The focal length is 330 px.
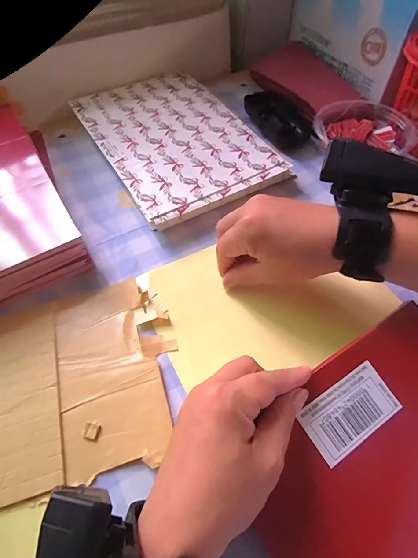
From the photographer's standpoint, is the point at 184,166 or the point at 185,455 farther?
the point at 184,166

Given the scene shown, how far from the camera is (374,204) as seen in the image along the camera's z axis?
0.785 feet

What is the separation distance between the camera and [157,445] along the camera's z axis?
237mm

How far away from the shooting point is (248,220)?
0.249 m

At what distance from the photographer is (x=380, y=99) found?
0.449 m

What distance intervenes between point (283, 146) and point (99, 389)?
1.176 ft

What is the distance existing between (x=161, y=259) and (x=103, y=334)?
0.312ft

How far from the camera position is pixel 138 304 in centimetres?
30.2

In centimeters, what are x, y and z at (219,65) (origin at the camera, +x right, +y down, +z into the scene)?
(1.8, -35.1, 53.7)

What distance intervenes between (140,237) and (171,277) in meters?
0.065

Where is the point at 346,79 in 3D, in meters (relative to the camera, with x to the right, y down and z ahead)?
(0.205, -0.298, 0.488)

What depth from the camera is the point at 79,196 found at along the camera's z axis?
389 millimetres

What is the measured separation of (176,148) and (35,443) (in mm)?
332

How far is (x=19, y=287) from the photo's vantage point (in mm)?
301

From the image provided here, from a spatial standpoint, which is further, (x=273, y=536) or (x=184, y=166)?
(x=184, y=166)

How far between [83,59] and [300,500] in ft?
1.911

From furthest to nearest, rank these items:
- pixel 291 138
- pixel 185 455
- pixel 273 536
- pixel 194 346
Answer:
pixel 291 138 > pixel 194 346 > pixel 273 536 > pixel 185 455

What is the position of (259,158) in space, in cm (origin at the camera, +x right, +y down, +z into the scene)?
(6.0, -14.1, 38.3)

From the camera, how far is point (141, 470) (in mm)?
233

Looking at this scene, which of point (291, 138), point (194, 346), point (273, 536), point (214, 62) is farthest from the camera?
point (214, 62)

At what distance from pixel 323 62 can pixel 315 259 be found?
412 millimetres

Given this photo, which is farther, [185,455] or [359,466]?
[359,466]

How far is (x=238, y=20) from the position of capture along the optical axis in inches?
20.08
